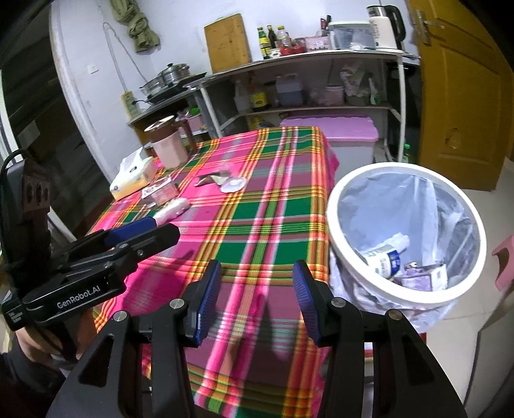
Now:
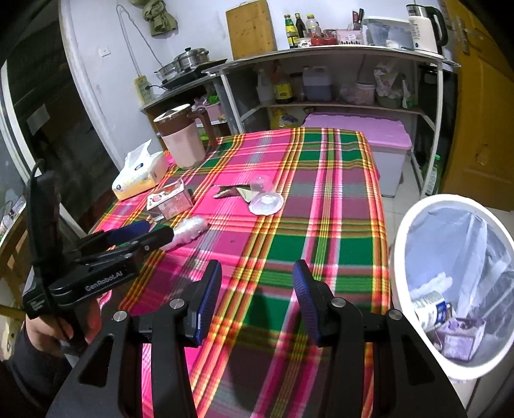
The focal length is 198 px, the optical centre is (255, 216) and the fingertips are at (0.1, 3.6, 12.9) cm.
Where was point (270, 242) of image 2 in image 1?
[234, 208]
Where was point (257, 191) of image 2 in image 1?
[227, 177]
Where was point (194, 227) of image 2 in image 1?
[179, 205]
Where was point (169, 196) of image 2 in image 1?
[160, 187]
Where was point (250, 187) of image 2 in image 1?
[221, 174]
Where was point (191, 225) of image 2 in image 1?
[177, 203]
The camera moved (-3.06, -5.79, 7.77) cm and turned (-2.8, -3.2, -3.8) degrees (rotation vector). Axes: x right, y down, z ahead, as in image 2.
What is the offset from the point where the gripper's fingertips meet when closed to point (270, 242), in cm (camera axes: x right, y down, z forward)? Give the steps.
Match in image 1: (234, 208)
Lens distortion: small
With the camera's turn undone = (234, 208) rotated by (2.8, 3.2, 3.8) degrees = (246, 197)
Disparity in y = 197 − 242 = -45 px
Pixels from centre = 197 − 216 = -19 px
Depth = (focal length × move down − pixels from centre × move ahead) / disparity = (198 × (-5.79) − (-19) × 7.77) / (-45) = (-1146.42 − (-147.63)) / (-45) = -998.79 / (-45) = 22.2 cm
Right of the camera = (x − centre x) × depth / focal length = (270 − 255) × 22.2 / 198 = 1.7 cm
Down from the camera = (y − centre y) × depth / focal length = (242 − 216) × 22.2 / 198 = 2.9 cm
From the fingertips = (right, down, depth) − fingertips = (1.7, 2.9, 22.2) − (0.1, 3.6, 12.9) = (1.6, -0.7, 9.3) cm
Would the fingertips close on that exact spot? no
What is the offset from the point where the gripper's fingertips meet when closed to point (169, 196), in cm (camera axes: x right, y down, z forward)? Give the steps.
Match in image 1: (160, 187)
Lens distortion: too large to triangulate
Depth ≈ 30.0 cm
Right of the camera ≈ -14.0 cm
Down from the camera ≈ -3.2 cm
From the fingertips = (right, down, depth) − fingertips = (-14.0, -3.2, 30.0) − (0.1, 3.6, 12.9) = (-14.1, -6.8, 17.1) cm
Would the fingertips close on that exact spot? no
